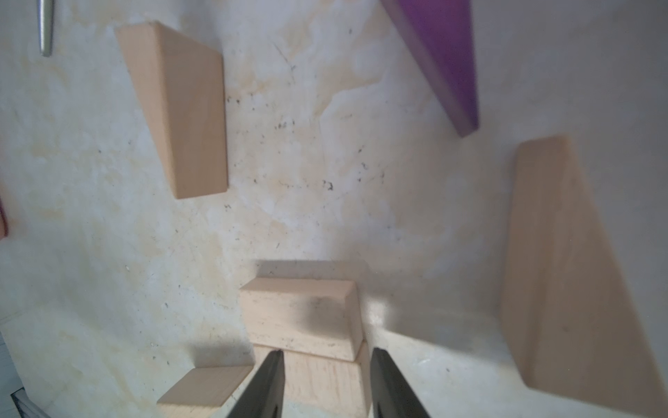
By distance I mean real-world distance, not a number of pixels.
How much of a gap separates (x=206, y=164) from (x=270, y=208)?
0.114ft

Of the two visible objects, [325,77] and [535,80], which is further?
[325,77]

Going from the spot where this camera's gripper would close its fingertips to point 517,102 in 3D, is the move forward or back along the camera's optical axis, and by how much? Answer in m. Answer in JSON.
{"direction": "back", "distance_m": 0.025}

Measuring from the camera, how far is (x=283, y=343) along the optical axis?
115 millimetres

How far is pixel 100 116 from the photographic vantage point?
15.6 cm

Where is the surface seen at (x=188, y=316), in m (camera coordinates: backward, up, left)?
(-0.167, -0.068, 0.101)

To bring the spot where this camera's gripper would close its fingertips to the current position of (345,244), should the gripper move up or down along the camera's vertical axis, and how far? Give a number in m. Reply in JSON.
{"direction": "up", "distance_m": 0.038}

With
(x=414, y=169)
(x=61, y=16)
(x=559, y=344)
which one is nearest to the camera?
(x=559, y=344)

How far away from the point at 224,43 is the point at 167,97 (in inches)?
1.46

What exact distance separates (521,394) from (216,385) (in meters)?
0.160

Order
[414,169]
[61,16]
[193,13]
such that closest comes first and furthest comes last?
[414,169] → [193,13] → [61,16]

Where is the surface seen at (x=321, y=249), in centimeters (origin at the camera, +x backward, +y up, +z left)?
(-11.0, -1.5, 0.4)

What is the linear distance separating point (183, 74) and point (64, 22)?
0.138 meters

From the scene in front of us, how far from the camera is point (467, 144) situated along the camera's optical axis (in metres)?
0.077

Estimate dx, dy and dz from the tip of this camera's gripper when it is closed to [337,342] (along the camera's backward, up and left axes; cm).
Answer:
(-0.6, -0.1, -0.3)

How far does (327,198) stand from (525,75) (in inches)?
2.93

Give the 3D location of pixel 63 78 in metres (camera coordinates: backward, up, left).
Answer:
(-0.163, 0.089, 0.186)

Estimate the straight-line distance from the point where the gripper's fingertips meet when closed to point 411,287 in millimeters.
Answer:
40

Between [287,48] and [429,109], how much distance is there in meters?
0.061

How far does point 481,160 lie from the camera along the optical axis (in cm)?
7.7

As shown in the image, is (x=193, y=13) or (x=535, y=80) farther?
(x=193, y=13)

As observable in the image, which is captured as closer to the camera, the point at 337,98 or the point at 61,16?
the point at 337,98

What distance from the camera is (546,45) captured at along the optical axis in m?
0.065

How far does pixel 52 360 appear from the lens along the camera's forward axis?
33.2 centimetres

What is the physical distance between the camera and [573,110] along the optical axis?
6.5 centimetres

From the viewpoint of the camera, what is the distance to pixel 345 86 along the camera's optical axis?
0.089 m

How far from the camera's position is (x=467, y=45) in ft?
0.225
